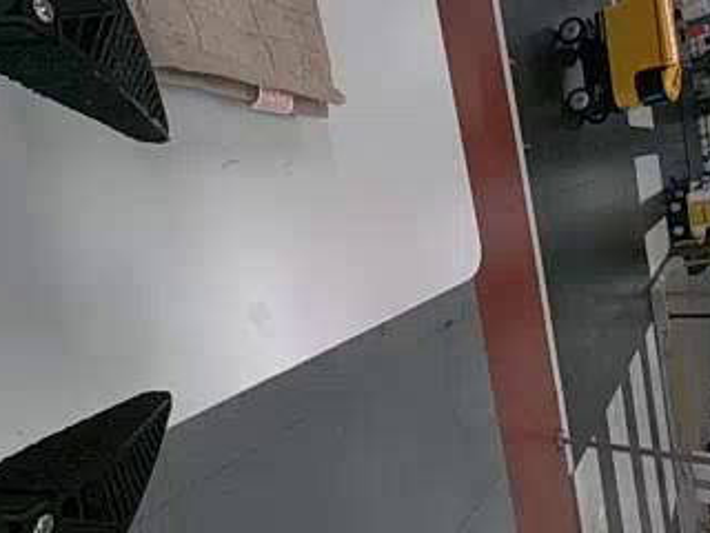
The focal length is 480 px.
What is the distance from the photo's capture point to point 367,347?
162.9 cm

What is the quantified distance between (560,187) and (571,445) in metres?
1.76

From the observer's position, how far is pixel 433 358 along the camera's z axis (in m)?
1.94

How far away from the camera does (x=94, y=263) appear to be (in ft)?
0.80

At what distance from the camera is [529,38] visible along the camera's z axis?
323.7cm

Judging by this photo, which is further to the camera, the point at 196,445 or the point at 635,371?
the point at 635,371

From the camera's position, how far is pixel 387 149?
0.44 meters

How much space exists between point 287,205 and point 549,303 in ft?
9.94

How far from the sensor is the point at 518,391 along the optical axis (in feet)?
8.43

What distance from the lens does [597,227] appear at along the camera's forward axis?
4.21 meters

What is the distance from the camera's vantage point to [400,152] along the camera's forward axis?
453 mm

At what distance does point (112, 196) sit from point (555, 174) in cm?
357.3

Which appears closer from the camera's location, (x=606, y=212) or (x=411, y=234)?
(x=411, y=234)

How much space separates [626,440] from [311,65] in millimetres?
4935

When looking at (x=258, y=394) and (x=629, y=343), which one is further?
(x=629, y=343)

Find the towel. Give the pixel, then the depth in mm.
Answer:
[245,43], 300 mm

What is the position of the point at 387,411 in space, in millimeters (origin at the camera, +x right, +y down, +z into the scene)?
(113, 508, 1683)

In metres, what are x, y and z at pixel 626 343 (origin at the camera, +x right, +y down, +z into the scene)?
(2.667, 0.751, 4.660)
